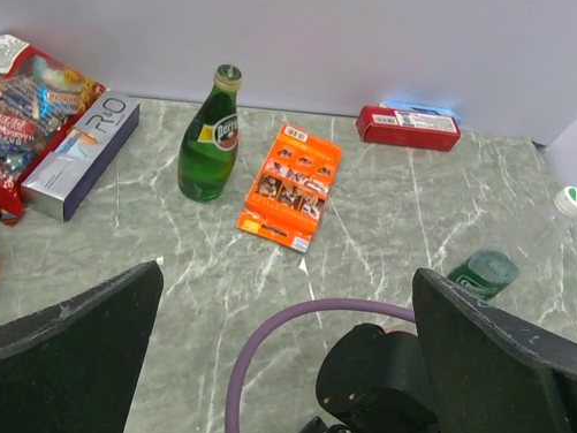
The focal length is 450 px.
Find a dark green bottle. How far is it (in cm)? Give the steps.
Pixel: (207, 154)
Edge pixels: (189, 125), (238, 141)
Size in pixels = √((238 − 189)² + (141 − 125)²) = 52 px
Actual size ≈ 5.8 cm
Depth = focal length × actual size ÷ size in pixels = 450 × 5.8 ÷ 52 = 50.2 cm
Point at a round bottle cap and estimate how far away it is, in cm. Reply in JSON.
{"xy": [571, 200], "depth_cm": 46.4}
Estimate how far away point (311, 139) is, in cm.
69.1
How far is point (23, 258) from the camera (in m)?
0.474
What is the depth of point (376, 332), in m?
0.269
